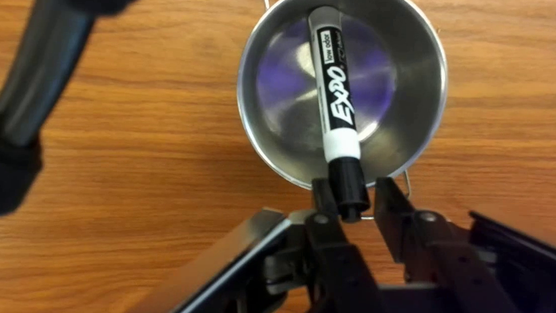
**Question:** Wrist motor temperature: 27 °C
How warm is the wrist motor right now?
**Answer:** 27 °C

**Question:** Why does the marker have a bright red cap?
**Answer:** Its cap is black, not red.

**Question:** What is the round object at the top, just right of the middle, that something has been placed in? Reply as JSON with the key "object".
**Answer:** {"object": "metal pot"}

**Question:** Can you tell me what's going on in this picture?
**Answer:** A black gripper is reaching toward an Expo dry-erase marker that rests in a shiny metal pot. The pot sits on a surface with a brown wood grain, and a blurry black curved object is visible at the upper left.

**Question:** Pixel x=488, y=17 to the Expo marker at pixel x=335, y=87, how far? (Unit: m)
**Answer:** About 0.13 m.

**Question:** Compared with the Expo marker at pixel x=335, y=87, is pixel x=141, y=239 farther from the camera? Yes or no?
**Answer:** Yes

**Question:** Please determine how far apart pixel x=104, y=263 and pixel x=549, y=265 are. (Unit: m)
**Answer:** Approximately 0.27 m.

